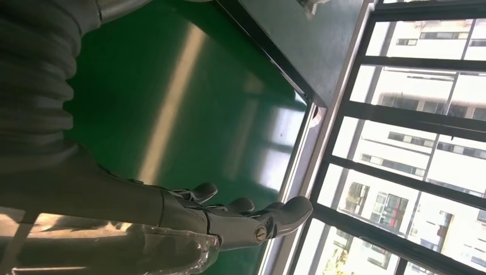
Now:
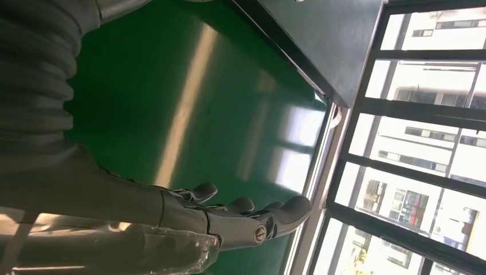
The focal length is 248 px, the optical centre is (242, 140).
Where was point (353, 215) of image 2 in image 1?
[335, 216]
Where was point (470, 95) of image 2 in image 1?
[448, 103]
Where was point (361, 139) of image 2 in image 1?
[345, 142]
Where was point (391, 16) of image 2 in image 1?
[377, 23]
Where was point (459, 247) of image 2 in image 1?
[435, 248]
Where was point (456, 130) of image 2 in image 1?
[434, 136]
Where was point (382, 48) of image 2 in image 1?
[367, 53]
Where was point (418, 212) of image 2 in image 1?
[397, 214]
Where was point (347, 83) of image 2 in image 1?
[325, 83]
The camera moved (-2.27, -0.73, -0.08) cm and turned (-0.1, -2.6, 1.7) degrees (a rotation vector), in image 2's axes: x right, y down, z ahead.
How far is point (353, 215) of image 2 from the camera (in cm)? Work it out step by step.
Same point in image 1: (335, 216)
Lens distortion: small
With the camera's turn undone = (335, 216) rotated by (0.1, 2.6, -1.7) degrees = (350, 214)
Shift in x = 350 − 353 = -3 px, too small to triangulate
Estimated depth ≈ 232.9 cm
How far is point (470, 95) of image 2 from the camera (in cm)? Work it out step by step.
Same point in image 1: (448, 103)
Lens distortion: small
With the camera's turn undone = (448, 103) rotated by (0.1, 2.6, -1.7) degrees = (467, 95)
Shift in x = 467 − 470 = -3 px, too small to triangulate
Estimated depth ≈ 206.7 cm
